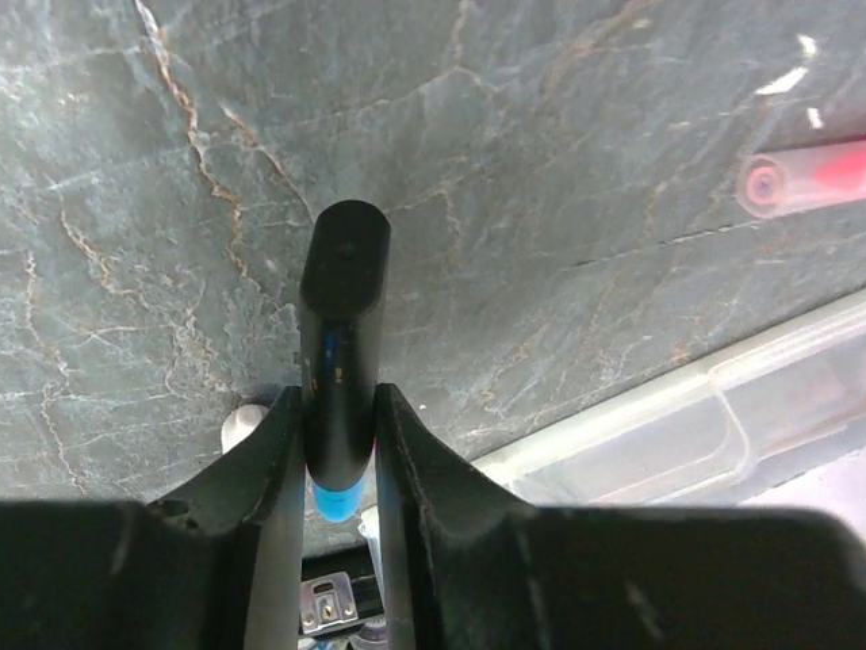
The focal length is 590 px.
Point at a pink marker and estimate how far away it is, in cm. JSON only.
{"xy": [803, 179], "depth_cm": 11.8}
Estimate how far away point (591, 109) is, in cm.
10.2
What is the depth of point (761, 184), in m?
0.122
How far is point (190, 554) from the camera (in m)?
0.044
